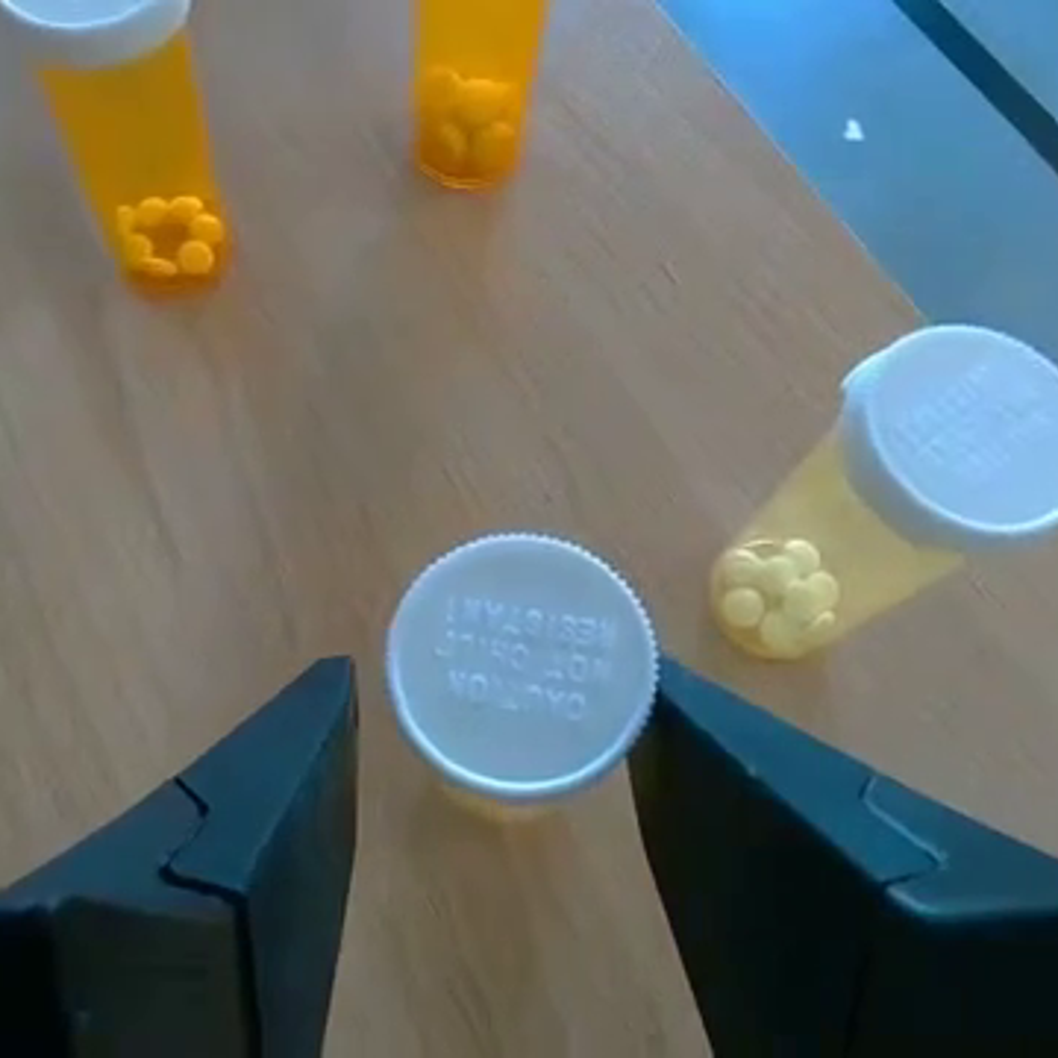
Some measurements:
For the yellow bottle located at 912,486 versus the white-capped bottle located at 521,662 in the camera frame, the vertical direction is up.
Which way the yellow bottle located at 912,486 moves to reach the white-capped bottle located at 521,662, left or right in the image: left.
